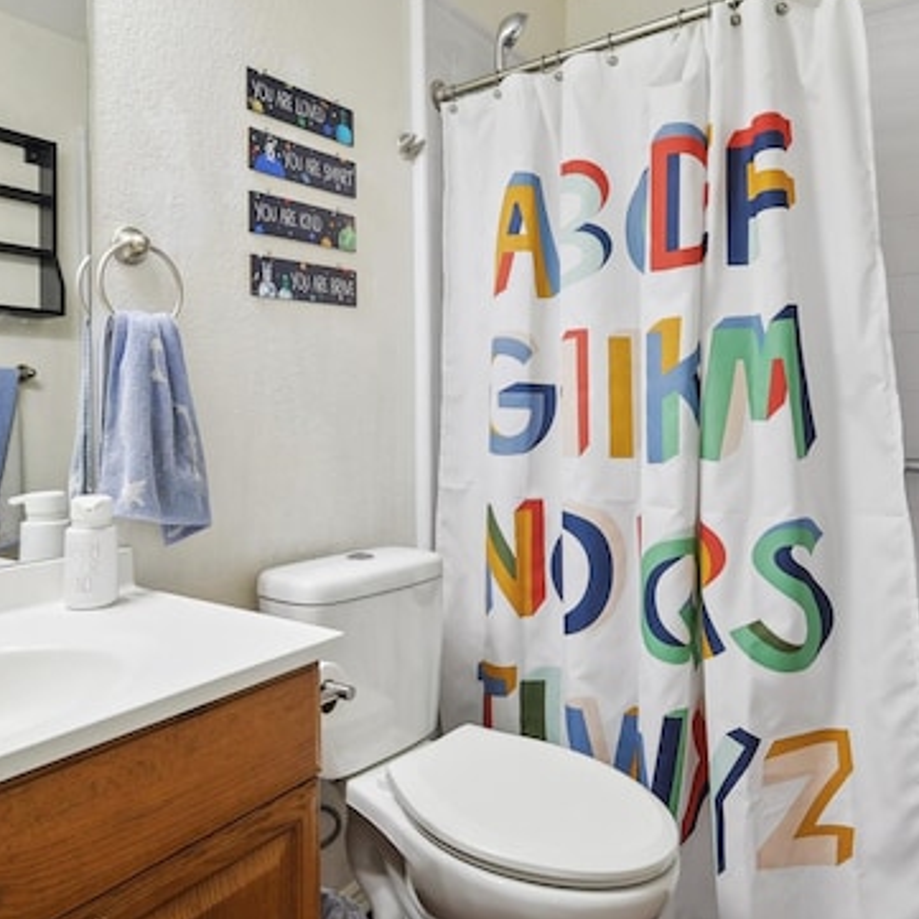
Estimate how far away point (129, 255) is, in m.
1.236
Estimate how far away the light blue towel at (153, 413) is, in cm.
118.8
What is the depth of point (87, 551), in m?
1.092
